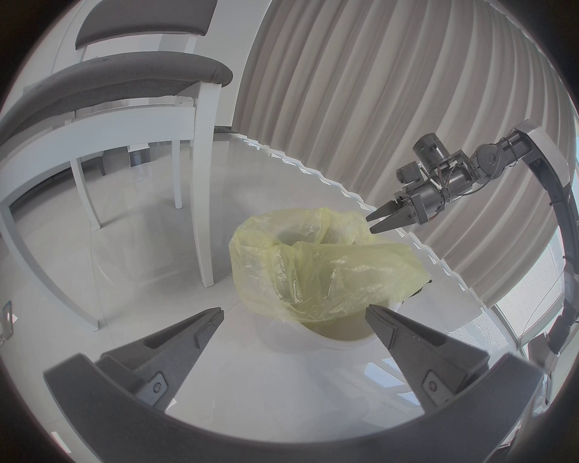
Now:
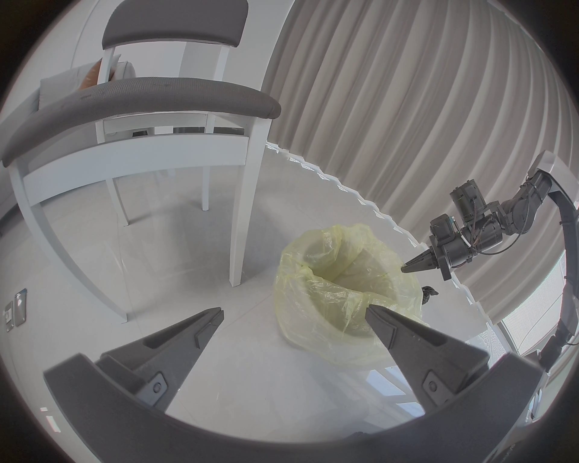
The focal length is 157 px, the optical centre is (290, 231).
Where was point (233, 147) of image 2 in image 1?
[178, 119]
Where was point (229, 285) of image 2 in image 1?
[202, 286]
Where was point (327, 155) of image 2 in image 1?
[308, 148]
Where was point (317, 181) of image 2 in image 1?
[299, 175]
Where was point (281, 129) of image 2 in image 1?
[261, 124]
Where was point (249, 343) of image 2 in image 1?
[226, 349]
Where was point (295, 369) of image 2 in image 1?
[280, 374]
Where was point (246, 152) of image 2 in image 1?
[193, 124]
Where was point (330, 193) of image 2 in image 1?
[312, 186]
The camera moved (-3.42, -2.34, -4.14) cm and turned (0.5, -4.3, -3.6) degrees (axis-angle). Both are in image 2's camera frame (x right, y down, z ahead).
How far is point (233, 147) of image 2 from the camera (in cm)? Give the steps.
In image 1: (178, 119)
Lens distortion: too large to triangulate
Estimated depth ≈ 17.8 cm
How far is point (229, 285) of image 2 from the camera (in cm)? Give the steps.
In image 1: (202, 286)
Lens distortion: too large to triangulate
Estimated depth ≈ 42.5 cm
